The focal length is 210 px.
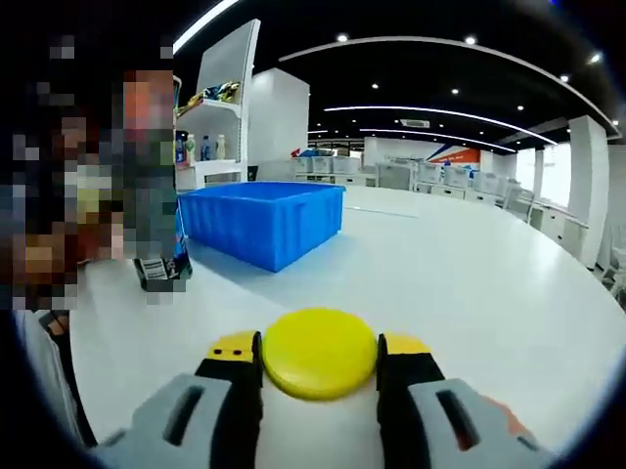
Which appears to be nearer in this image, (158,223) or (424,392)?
(424,392)

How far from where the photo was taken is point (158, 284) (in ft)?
0.486

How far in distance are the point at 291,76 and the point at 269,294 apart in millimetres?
3784

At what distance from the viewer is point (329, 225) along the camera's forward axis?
0.290 meters

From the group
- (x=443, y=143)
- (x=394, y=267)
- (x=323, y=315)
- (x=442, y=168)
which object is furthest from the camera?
(x=443, y=143)

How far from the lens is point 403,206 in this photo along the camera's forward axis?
0.566 metres

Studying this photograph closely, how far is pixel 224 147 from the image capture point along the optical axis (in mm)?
1128

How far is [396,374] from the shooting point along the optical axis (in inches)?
2.43

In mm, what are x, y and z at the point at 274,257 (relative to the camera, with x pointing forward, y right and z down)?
(197, -48, 22)

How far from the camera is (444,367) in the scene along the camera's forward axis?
9.0 centimetres

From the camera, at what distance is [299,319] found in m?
0.110

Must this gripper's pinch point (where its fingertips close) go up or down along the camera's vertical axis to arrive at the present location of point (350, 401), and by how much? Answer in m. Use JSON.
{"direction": "down", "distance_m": 0.029}

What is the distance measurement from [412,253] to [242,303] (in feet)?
0.698

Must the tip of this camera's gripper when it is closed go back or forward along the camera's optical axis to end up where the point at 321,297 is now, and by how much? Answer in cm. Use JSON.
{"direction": "forward", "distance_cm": 4.1}

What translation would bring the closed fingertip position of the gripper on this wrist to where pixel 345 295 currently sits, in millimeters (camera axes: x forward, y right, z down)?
(45, 8, -3)

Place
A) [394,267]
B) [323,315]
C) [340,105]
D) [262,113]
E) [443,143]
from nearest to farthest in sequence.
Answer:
1. [323,315]
2. [394,267]
3. [262,113]
4. [340,105]
5. [443,143]

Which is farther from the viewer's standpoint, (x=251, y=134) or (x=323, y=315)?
(x=251, y=134)

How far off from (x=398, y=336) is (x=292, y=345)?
0.054 meters

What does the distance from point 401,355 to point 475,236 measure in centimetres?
36.4

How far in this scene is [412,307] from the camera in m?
0.153

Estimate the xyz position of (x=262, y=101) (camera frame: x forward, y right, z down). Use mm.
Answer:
(2518, -913, -2014)

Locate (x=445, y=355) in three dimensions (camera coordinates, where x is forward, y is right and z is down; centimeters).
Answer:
(10.0, 7.9, 7.8)

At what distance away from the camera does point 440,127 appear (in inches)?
192.97

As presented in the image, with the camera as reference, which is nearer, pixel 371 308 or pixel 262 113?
pixel 371 308

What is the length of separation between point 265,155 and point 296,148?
2.402 ft

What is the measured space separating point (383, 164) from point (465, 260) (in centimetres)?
224.0

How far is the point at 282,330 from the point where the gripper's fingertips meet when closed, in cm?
4.4
